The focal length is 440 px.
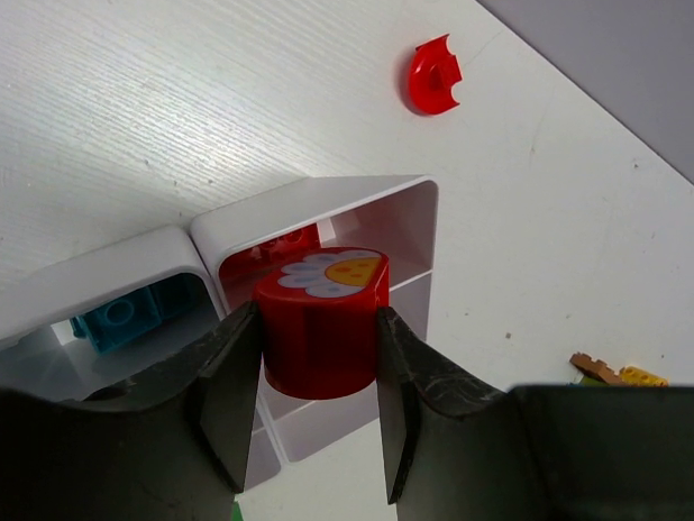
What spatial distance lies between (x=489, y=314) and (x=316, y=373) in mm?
285

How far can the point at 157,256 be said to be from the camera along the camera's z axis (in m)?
0.168

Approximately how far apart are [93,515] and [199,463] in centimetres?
2.7

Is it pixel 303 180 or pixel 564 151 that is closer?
pixel 303 180

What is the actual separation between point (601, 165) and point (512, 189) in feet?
0.344

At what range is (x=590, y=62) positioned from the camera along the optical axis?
368mm

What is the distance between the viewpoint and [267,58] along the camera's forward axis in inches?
10.64

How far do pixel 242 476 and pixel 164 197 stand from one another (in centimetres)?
19.9

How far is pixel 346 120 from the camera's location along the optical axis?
0.979 ft

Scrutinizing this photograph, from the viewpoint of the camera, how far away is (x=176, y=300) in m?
0.223

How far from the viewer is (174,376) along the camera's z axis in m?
0.084

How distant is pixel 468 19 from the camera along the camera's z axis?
32.1cm

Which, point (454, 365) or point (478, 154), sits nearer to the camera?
point (454, 365)

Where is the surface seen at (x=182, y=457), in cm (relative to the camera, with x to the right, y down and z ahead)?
(-2.5, 3.1, 6.7)

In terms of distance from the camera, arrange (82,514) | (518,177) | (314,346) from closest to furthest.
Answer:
(82,514) < (314,346) < (518,177)

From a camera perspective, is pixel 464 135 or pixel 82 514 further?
pixel 464 135

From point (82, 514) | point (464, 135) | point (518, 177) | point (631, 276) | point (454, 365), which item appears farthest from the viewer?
point (631, 276)

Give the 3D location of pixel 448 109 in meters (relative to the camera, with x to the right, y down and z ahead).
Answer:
(0.073, -0.109, 0.321)

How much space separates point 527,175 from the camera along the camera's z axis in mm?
371

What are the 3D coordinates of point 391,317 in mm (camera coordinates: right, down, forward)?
(13, 16, 128)

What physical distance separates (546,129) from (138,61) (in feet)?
1.017

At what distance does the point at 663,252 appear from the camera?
0.467m
